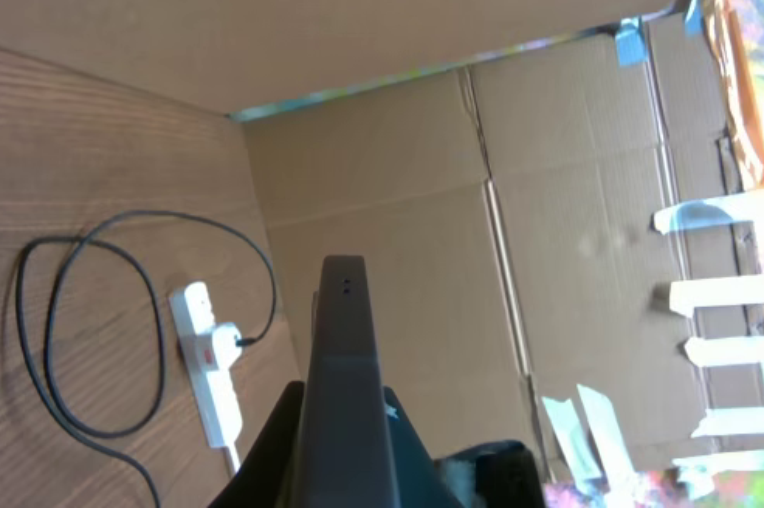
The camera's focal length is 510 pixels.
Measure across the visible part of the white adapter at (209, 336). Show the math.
Physical size ≈ 20.7 cm
Edges: (195, 282), (235, 437)
Apparent size = √((235 − 195)² + (437 − 282)²) = 160 px
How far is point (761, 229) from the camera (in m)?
0.861
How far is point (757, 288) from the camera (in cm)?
87.2
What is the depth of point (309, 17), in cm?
53.5
